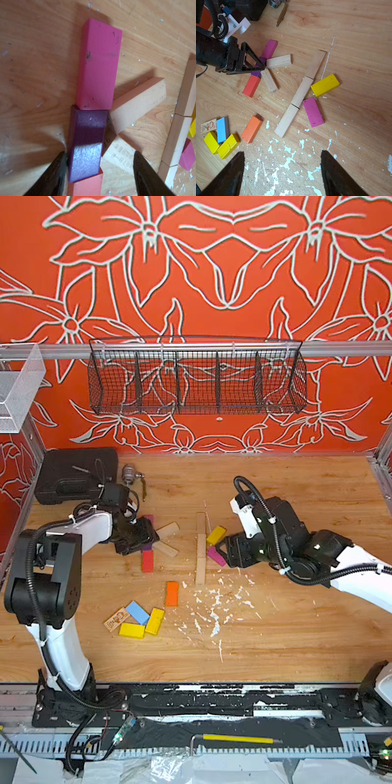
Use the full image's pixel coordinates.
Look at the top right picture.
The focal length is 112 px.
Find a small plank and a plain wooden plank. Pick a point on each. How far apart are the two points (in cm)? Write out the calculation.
Small plank: at (209, 125), depth ~ 34.2 cm
Plain wooden plank: at (271, 80), depth ~ 32.2 cm
Difference across the image ~ 22.9 cm
Depth difference = 34.2 - 32.2 = 2.0 cm
Straight-line distance = sqrt(difference across the image**2 + depth difference**2) = sqrt(22.9**2 + 2.0**2) = 23.0 cm
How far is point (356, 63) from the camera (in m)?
0.272
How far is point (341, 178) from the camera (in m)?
0.065
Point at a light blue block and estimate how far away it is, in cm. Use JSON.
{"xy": [223, 128], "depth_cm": 32.1}
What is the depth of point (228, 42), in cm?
24.7
